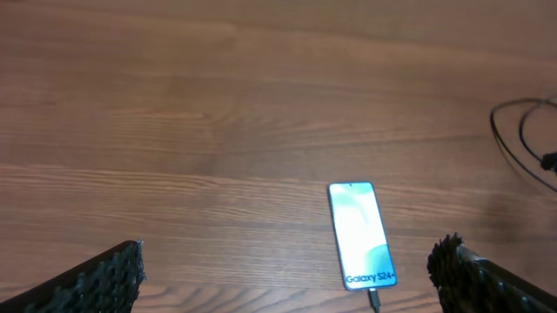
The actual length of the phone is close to 0.156 meters.
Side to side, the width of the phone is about 0.076 meters.
